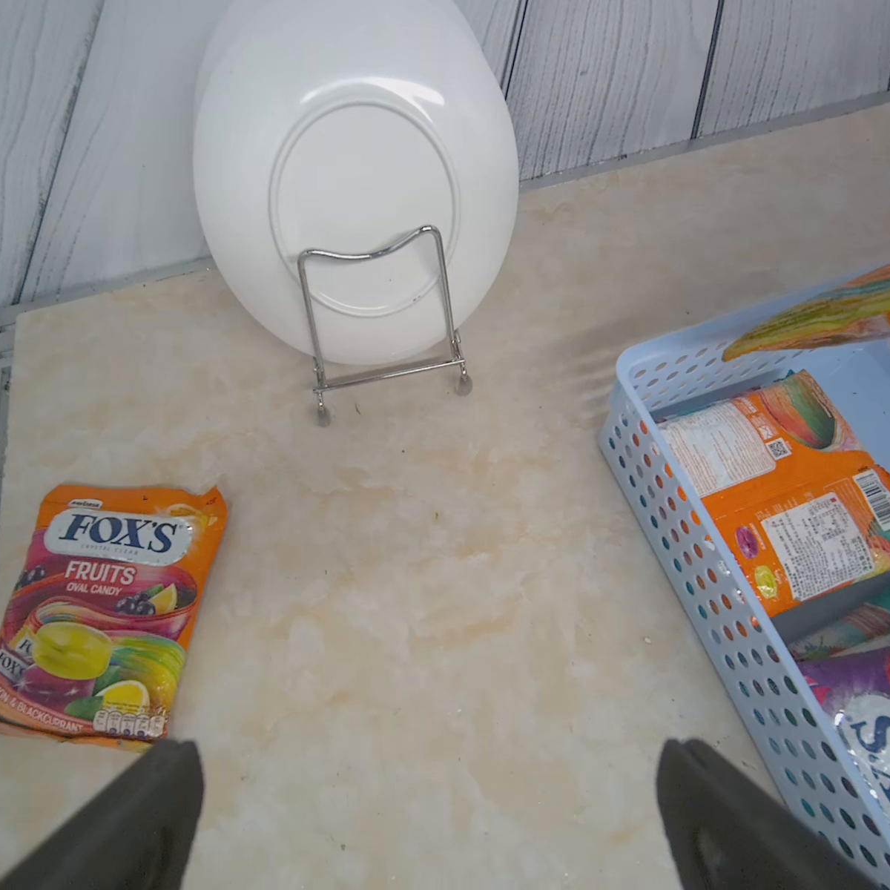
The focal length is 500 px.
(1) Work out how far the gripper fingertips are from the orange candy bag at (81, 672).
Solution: 29.1 cm
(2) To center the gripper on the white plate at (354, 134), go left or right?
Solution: left
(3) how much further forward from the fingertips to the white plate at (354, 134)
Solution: 25.5 cm
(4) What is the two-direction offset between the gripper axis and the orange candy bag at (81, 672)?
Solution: left: 19.9 cm and down: 14.8 cm
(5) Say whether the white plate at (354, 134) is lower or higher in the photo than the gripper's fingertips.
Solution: higher
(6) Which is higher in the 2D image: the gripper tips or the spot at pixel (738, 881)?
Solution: the gripper tips
